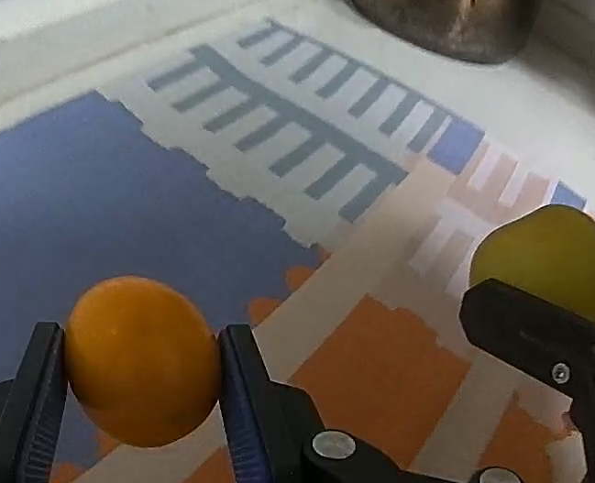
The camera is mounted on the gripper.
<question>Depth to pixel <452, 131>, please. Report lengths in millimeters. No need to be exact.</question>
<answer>~373 mm</answer>
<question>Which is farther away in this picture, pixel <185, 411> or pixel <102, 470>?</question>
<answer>pixel <102, 470></answer>
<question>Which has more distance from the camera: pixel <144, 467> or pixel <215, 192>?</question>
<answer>pixel <215, 192></answer>
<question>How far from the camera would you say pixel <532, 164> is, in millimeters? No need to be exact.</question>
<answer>~376 mm</answer>
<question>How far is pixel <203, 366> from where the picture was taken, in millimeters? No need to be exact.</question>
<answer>~108 mm</answer>
